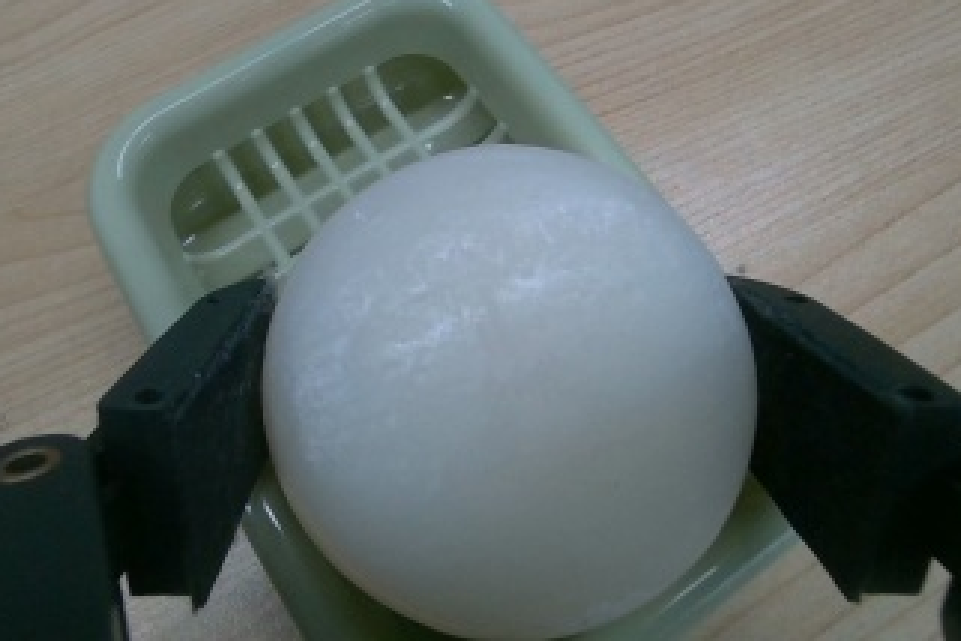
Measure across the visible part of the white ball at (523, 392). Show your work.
Actual size ≈ 5.8 cm
Endpoints: (264, 392), (752, 392)
Apparent size = 752 − 264 = 488 px
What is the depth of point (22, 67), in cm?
16.2
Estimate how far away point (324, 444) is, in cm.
7.1
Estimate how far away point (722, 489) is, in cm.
7.4
